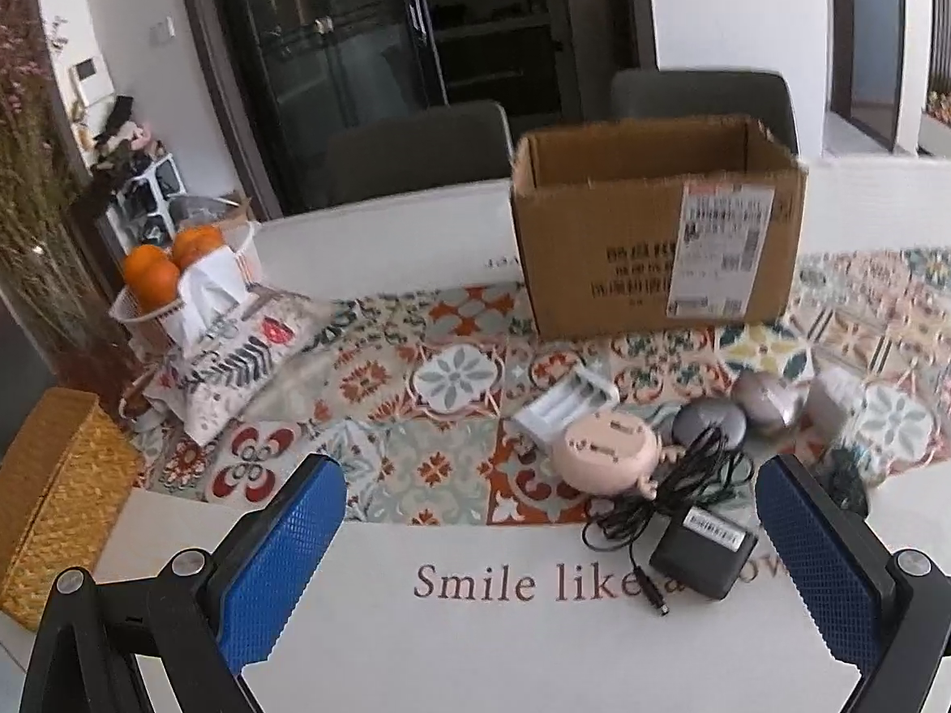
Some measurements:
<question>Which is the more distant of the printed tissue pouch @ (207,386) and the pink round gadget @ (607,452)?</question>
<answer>printed tissue pouch</answer>
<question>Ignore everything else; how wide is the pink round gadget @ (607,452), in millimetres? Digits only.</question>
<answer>69</answer>
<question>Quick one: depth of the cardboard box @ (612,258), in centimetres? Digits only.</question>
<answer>39.6</answer>
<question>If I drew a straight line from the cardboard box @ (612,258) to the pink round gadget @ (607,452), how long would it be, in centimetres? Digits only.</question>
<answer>15.8</answer>
